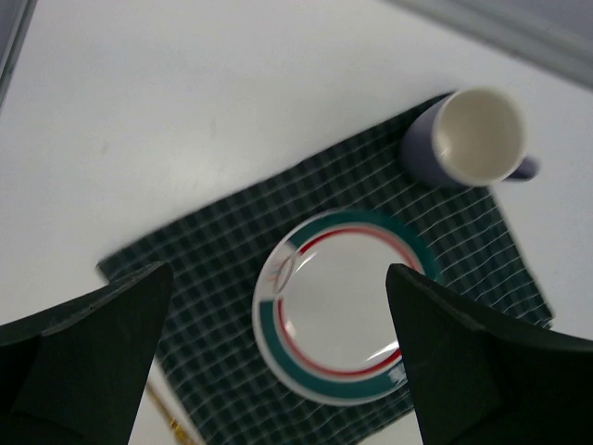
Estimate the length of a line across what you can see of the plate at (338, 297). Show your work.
Real span ~ 20.0 cm
Edge pixels: (309, 398), (371, 210)
Span in the image = sqrt((371 - 309)**2 + (398 - 210)**2) = 198 px
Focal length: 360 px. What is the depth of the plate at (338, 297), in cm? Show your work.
Distance = focal length * real span / span in the image = 360 * 20.0 / 198 = 36.4 cm
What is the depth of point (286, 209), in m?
0.37
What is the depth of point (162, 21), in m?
0.35
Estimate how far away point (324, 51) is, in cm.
37.5
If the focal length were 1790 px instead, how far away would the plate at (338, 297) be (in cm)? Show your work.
Distance = focal length * real span / span in the image = 1790 * 20.0 / 198 = 180.8 cm
